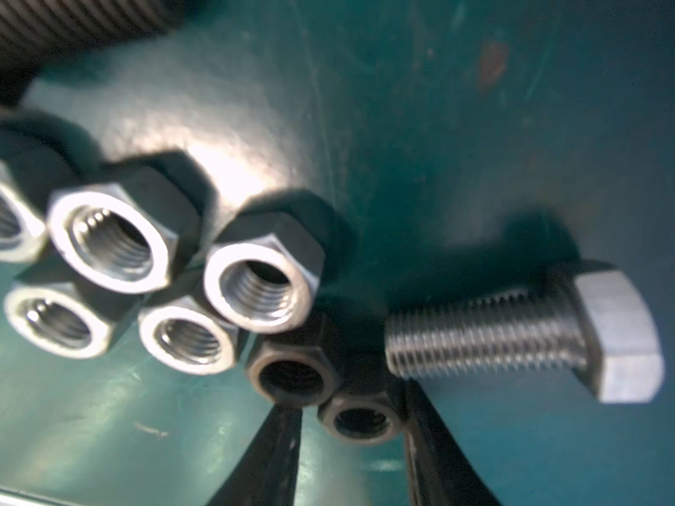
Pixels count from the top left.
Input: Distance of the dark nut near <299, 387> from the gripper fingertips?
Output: 2.8 cm.
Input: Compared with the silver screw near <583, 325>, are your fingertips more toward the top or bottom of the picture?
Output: Bottom.
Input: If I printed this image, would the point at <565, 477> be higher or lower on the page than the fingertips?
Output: Lower.
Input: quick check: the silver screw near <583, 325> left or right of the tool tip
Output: Right.
